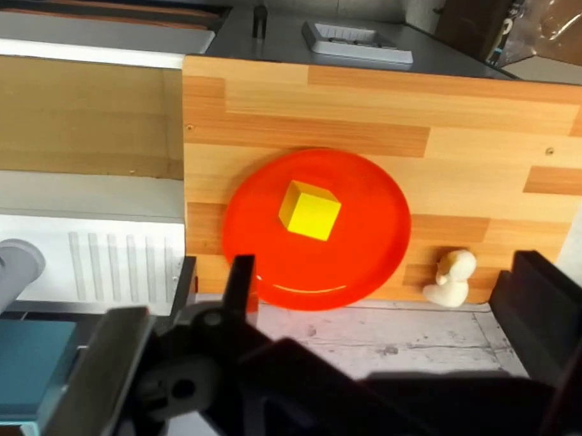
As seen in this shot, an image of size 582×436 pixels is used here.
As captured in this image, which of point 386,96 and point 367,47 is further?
point 367,47

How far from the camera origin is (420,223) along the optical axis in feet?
1.561

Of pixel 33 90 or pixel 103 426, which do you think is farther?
pixel 33 90

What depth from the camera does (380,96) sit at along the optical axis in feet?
1.335

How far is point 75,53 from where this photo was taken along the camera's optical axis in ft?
1.294

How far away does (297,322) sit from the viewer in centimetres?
48.4

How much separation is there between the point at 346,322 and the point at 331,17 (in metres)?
0.612

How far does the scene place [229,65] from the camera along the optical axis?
38.9 centimetres

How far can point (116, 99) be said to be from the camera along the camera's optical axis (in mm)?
484

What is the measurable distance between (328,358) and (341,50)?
0.308 metres

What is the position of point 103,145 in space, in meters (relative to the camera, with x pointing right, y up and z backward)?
(-0.202, 0.079, -0.515)

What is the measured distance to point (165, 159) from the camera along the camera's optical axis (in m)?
0.526

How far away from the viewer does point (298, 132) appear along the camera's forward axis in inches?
16.57

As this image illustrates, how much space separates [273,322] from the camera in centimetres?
48.3

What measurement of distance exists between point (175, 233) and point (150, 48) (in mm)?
179

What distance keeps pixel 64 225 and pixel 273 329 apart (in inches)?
9.18

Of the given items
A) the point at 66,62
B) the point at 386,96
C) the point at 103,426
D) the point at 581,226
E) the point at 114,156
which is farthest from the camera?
the point at 581,226

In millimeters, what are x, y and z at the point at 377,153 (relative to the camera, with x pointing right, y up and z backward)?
(81, 60, -435)

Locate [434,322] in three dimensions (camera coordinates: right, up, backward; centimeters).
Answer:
(15.3, -11.2, -49.5)

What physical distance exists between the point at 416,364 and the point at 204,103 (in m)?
0.309

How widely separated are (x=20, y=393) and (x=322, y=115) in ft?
1.122

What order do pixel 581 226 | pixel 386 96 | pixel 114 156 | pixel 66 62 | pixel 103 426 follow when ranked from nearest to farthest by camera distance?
pixel 103 426
pixel 386 96
pixel 66 62
pixel 114 156
pixel 581 226
